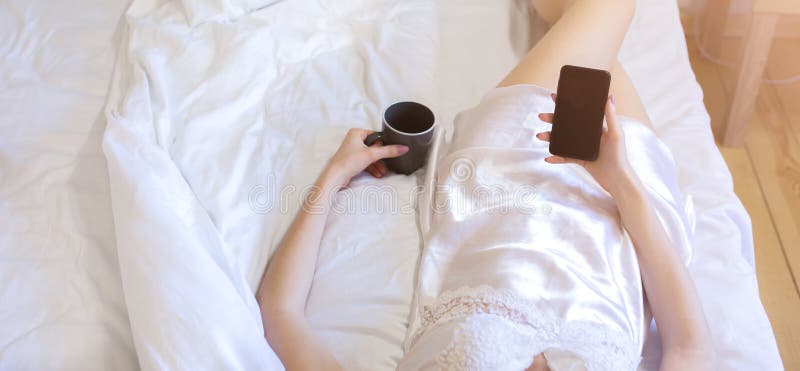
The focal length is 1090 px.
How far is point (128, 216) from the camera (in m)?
1.555
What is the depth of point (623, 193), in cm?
157.7
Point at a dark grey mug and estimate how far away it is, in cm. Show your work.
Pixel: (406, 134)
Edges: (402, 173), (409, 102)
Apparent size = √((409 − 402)² + (173 − 102)²) = 71 px
Real size ≈ 11.5 cm
Depth = focal length × real size / apparent size = 1090 × 11.5 / 71 = 176.5 cm
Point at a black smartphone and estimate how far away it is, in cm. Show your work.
Pixel: (579, 112)
Edges: (572, 157), (585, 67)
Apparent size = √((585 − 572)² + (157 − 67)²) = 91 px
Real size ≈ 13.0 cm
Depth = focal length × real size / apparent size = 1090 × 13.0 / 91 = 155.7 cm
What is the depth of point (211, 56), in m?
1.947
